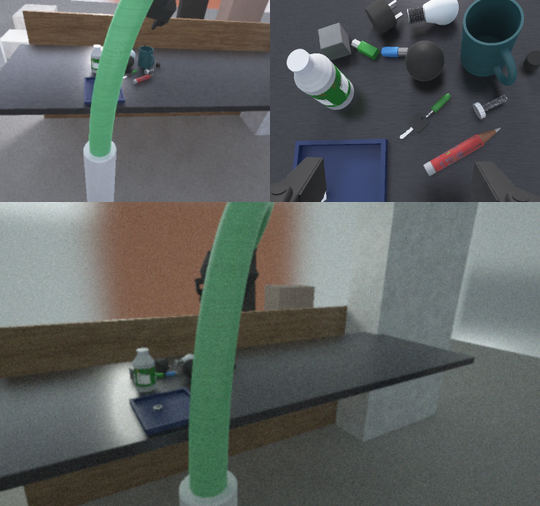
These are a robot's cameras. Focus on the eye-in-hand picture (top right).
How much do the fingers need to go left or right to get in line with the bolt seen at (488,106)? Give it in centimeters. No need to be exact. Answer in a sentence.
The left-right offset of the bolt seen at (488,106) with respect to the end effector is 12 cm to the right.
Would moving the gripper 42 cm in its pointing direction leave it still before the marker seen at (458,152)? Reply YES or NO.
NO
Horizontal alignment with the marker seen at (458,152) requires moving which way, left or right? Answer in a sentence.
In the photo, the marker seen at (458,152) is found to the right of the gripper.
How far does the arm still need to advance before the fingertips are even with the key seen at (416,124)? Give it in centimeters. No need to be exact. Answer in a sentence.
Along the gripper's pointing direction, the key seen at (416,124) lies ahead of the fingertips by 25 cm.
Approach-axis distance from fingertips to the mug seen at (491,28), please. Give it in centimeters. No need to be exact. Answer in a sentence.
Counting only the direction the gripper points, the mug seen at (491,28) is ahead of the jaw tips by 29 cm.
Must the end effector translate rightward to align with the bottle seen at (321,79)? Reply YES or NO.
NO
